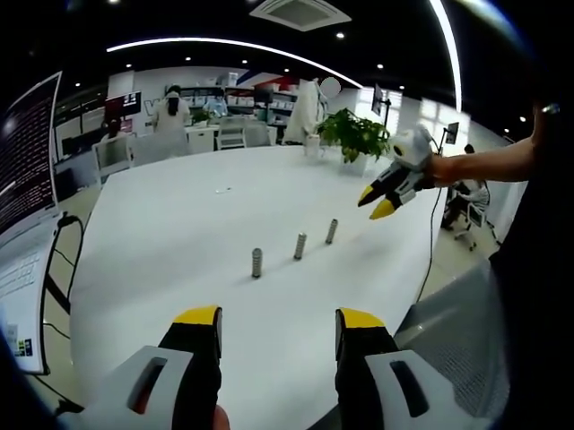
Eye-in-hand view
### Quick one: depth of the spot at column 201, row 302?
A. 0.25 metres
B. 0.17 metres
A

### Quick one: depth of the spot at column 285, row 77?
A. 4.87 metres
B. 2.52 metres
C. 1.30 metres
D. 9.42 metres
A

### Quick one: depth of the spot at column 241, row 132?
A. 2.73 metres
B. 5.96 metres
A

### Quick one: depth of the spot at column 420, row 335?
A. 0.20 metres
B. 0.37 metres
A

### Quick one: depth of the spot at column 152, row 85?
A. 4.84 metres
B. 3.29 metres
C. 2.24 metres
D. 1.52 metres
B

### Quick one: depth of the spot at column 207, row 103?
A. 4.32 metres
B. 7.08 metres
A

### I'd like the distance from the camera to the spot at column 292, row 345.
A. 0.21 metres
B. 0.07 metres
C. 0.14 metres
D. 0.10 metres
A

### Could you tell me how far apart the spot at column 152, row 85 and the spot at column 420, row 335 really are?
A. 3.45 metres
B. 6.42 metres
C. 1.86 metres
B

